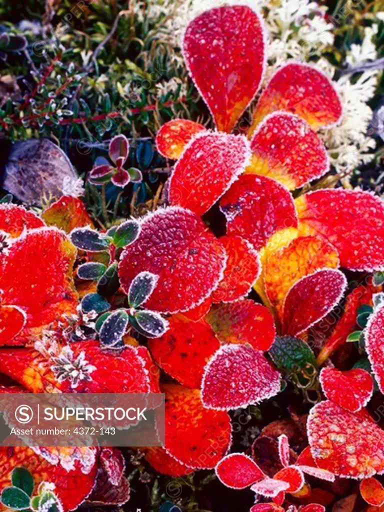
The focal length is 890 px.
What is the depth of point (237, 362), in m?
0.177
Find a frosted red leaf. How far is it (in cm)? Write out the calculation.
Position in the image: (229, 59)
Edges: (226, 6), (228, 132)
Span in the image = sqrt((228 - 226)^2 + (132 - 6)^2) = 126 px
Real span: about 2.9 cm
Distance from the camera = focal length * real span / span in the image = 890 * 2.9 / 126 = 20.5 cm
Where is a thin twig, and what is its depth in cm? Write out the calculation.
Position in the image: (105, 40)
Edges: (86, 71), (124, 10)
Span in the image = sqrt((124 - 86)^2 + (71 - 10)^2) = 72 px
Real span: about 1.8 cm
Distance from the camera = focal length * real span / span in the image = 890 * 1.8 / 72 = 22.2 cm
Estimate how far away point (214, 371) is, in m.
0.174
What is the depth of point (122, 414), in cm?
16.8
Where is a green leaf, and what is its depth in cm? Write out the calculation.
Position in the image: (294, 358)
Edges: (275, 339), (313, 376)
Span in the image = sqrt((313 - 275)^2 + (376 - 339)^2) = 53 px
Real span: about 1.1 cm
Distance from the camera = focal length * real span / span in the image = 890 * 1.1 / 53 = 18.5 cm
